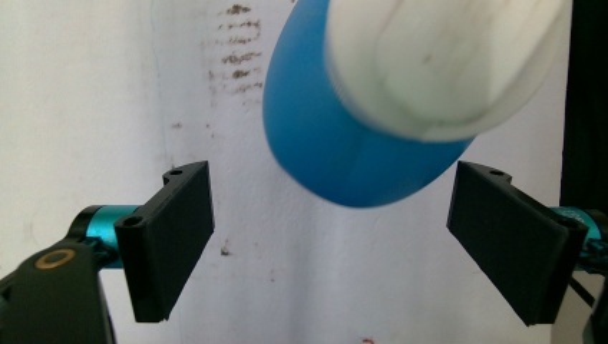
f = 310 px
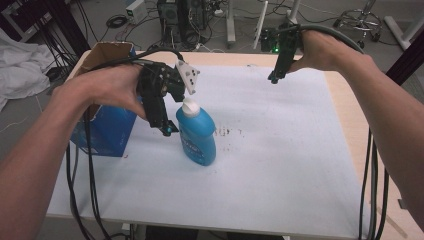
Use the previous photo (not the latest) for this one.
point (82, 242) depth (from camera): 7.5 cm
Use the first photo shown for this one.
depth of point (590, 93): 33.9 cm
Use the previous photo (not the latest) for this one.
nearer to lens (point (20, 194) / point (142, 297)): point (142, 297)
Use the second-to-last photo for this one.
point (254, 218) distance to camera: 23.8 cm
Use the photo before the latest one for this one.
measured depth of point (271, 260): 24.1 cm
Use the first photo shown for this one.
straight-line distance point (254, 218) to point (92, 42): 17.5 cm
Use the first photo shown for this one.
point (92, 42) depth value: 22.5 cm
